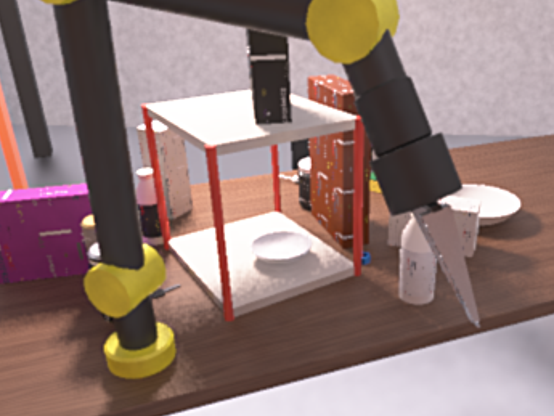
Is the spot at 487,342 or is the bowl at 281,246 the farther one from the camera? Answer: The spot at 487,342.
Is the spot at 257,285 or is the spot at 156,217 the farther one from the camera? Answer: The spot at 156,217.
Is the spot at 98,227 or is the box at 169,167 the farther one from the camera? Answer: The box at 169,167.
